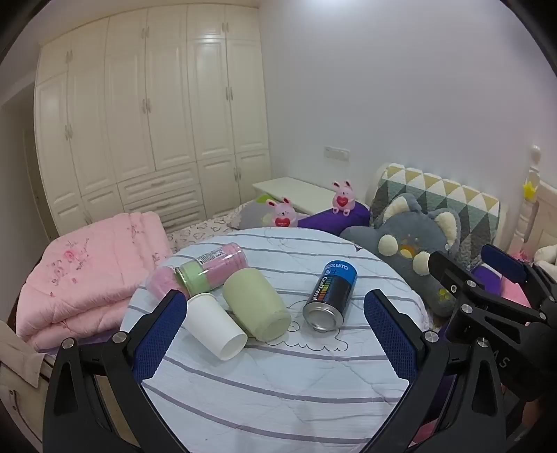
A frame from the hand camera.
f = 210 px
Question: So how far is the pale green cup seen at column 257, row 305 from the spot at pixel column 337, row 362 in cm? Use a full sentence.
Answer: The estimated distance from the spot at pixel column 337, row 362 to the pale green cup seen at column 257, row 305 is 14.2 centimeters.

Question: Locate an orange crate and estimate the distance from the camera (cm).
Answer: I don't see any orange crate in this image.

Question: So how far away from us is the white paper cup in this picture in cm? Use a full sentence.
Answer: Measured from the camera, the white paper cup is 25.8 centimeters away.

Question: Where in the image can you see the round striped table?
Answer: column 279, row 383

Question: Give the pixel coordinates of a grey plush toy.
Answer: column 411, row 254

